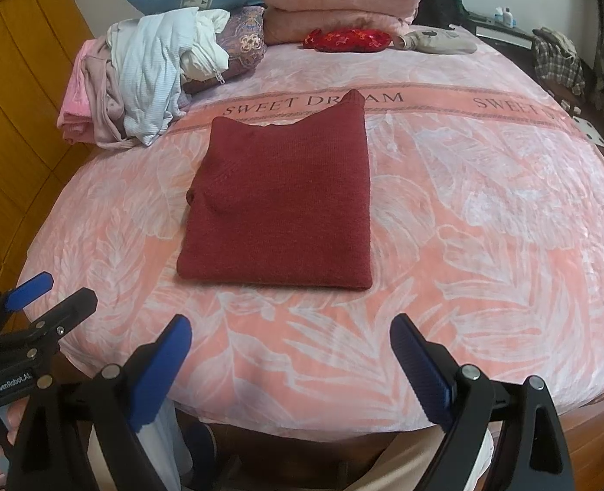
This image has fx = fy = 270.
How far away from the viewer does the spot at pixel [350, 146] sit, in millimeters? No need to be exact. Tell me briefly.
Around 326 mm.

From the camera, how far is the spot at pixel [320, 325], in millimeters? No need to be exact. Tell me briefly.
Somewhere near 266 mm.

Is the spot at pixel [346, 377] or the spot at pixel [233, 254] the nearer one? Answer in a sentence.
That's the spot at pixel [346, 377].

